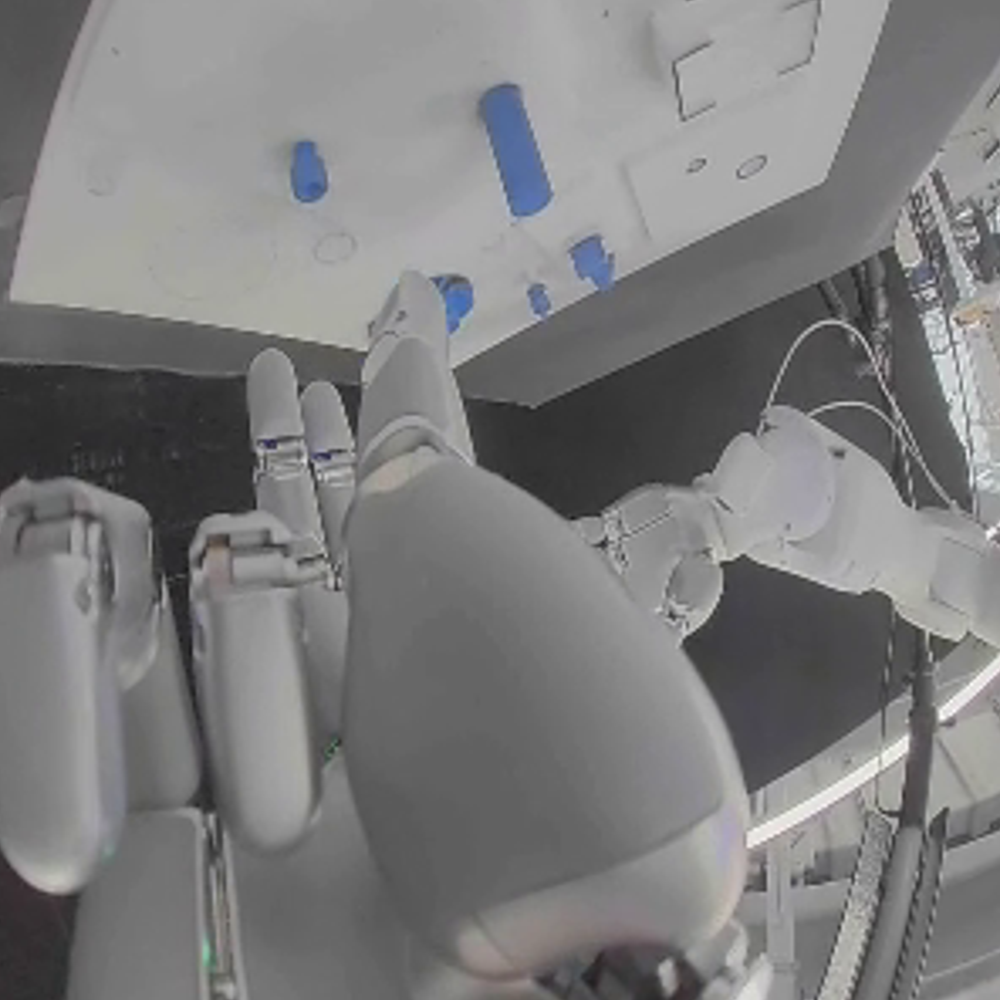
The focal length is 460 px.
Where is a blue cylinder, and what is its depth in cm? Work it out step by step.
Pixel: (505, 113)
Edge pixels: (497, 86), (535, 212)
Size in the image = √((535 - 497)² + (212 - 86)²) = 132 px
Real size ≈ 4.3 cm
Distance = focal length × real size / size in the image = 460 × 4.3 / 132 = 15.0 cm
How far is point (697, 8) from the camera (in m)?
0.119
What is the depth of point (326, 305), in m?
0.278
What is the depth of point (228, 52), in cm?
10.2
